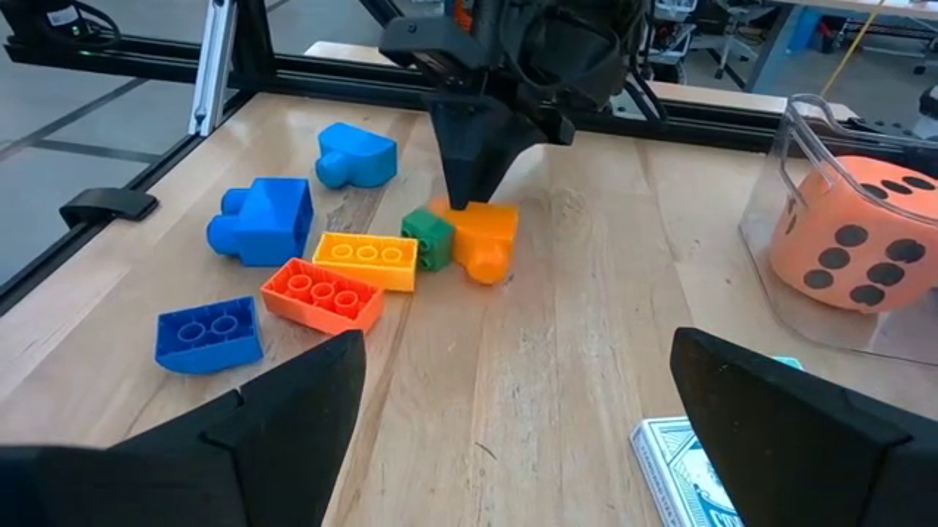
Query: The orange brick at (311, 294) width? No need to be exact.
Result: About 4 centimeters.
